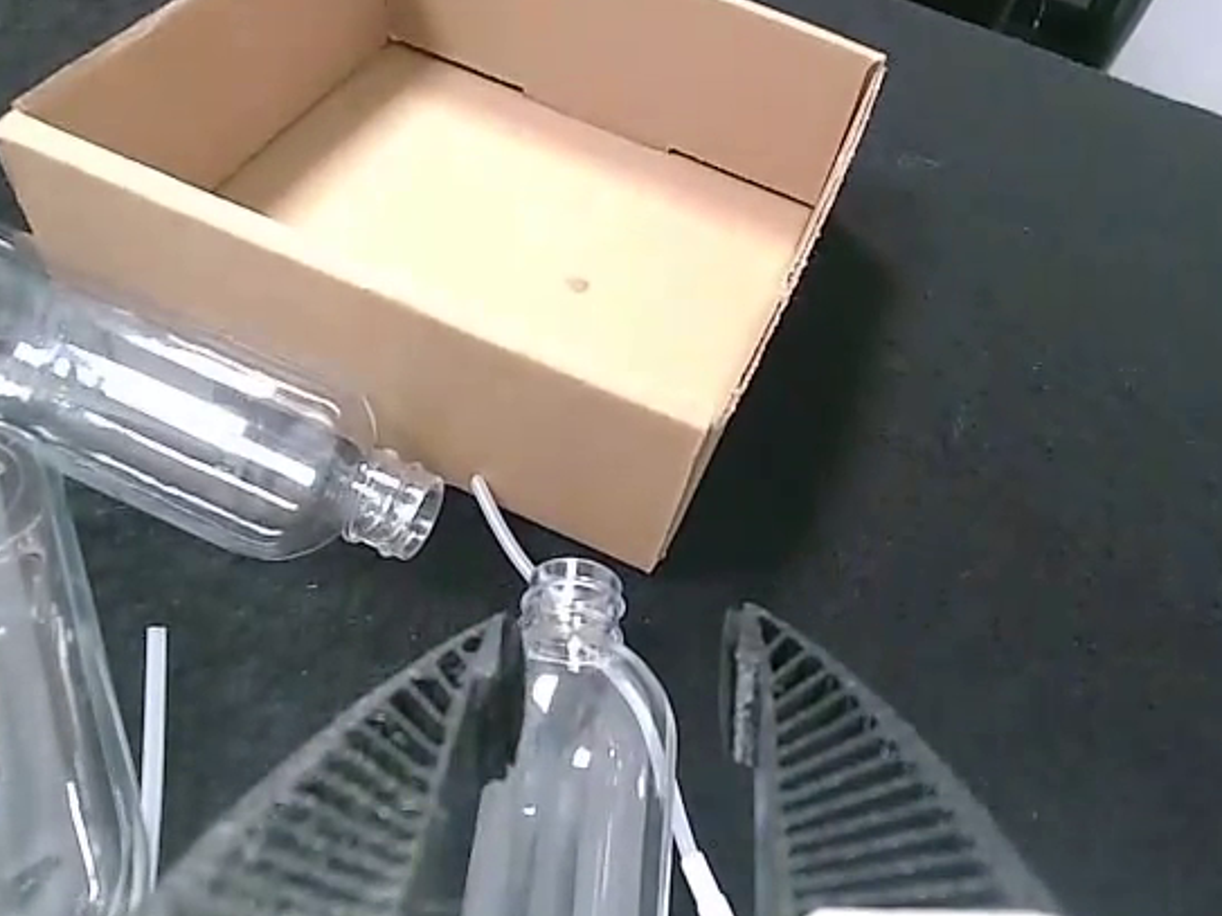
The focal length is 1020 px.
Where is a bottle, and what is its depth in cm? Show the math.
Pixel: (214, 439)
Endpoints: (119, 498), (194, 332)
Size in the image = √((194 - 119)² + (498 - 332)²) = 182 px
Physical size ≈ 3.4 cm
Distance = focal length · physical size / size in the image = 1020 · 3.4 / 182 = 19.1 cm
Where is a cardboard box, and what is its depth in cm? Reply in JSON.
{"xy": [509, 185], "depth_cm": 27.6}
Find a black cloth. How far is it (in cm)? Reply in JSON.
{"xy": [1029, 467], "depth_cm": 25.0}
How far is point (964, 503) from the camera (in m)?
0.241
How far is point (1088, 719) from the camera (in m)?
0.214
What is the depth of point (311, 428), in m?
0.190
